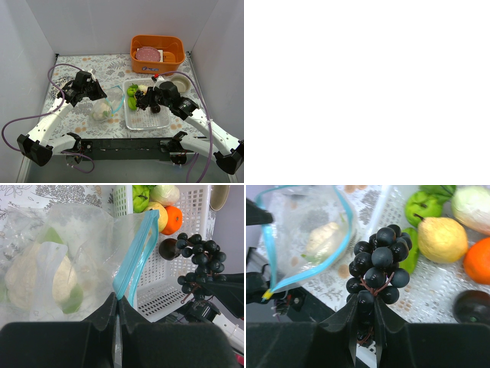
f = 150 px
How far into the scene is the lemon seen at column 442, row 239, counting from the camera? Measure in inches.

8.5

Check if the surface at column 425, row 205 is closer to camera than the white-green vegetable seen at column 474, row 208.

no

In this image, which is closer: the surface at column 334, row 309 or the dark grapes seen at column 379, row 265?

dark grapes seen at column 379, row 265

Please identify which of the surface at column 256, row 234 and the surface at column 305, row 307 is nearest the camera.

surface at column 305, row 307

